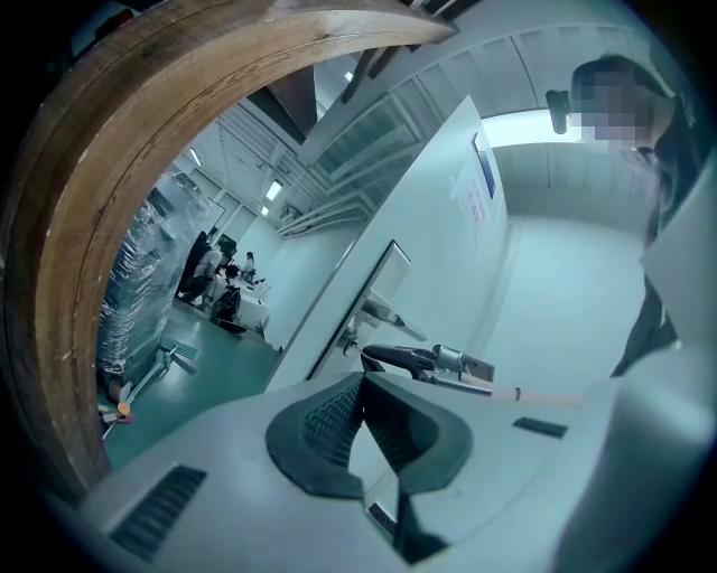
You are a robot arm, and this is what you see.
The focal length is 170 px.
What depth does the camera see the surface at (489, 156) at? 552 mm
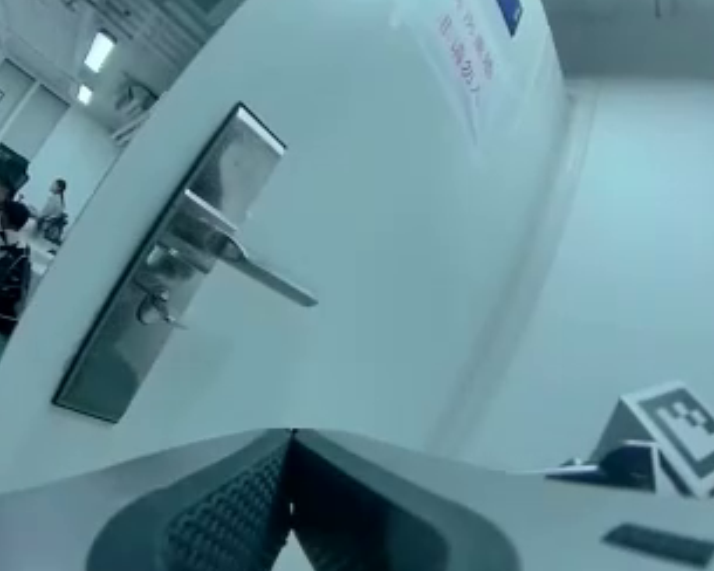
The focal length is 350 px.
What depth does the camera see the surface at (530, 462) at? 768 mm
